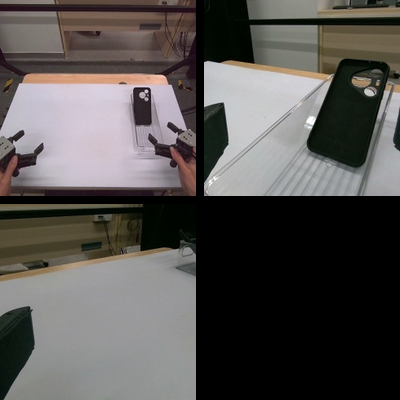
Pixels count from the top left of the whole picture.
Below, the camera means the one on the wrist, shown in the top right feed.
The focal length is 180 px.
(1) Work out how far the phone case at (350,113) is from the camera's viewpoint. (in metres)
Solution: about 0.255 metres
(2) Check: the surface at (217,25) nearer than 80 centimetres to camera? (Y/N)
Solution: N
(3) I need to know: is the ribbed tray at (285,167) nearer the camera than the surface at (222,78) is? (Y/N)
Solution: Y
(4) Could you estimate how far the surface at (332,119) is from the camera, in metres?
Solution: about 0.257 metres
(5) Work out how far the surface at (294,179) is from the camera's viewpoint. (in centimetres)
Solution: about 20.9 centimetres
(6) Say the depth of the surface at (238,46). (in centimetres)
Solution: about 154.9 centimetres
